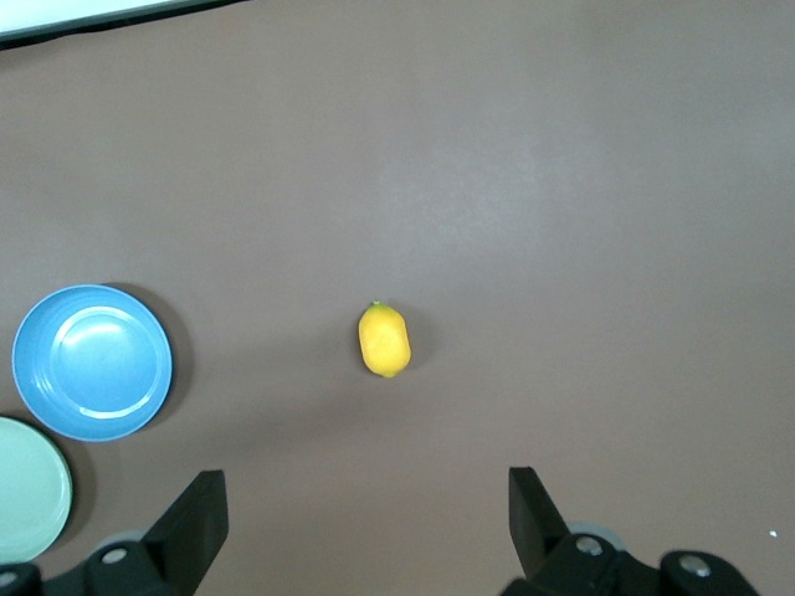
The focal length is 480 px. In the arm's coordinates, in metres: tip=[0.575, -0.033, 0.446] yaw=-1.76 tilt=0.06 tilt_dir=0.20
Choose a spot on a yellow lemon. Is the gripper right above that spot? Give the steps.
Yellow lemon: at (384, 340)
Where the gripper would land: (395, 330)
Error right in the image ~ -0.013 m
Error up in the image ~ -0.012 m
Image right, in the arm's axes = (cos(yaw), sin(yaw)) = (cos(-1.76), sin(-1.76)) = (-0.188, -0.982)
Image up, in the arm's axes = (-sin(yaw), cos(yaw)) = (0.982, -0.188)
Move = error right * image right + error up * image up = -0.013 * (-0.188, -0.982) + (-0.012) * (0.982, -0.188) = (-0.009, 0.015) m
Target = tip + move = (0.575, -0.033) + (-0.009, 0.015) = (0.566, -0.018) m
Length of the move = sqrt((-0.009)**2 + 0.015**2) = 0.017 m
Lined up (within 0.02 m)? 0.017 < 0.02, so yes
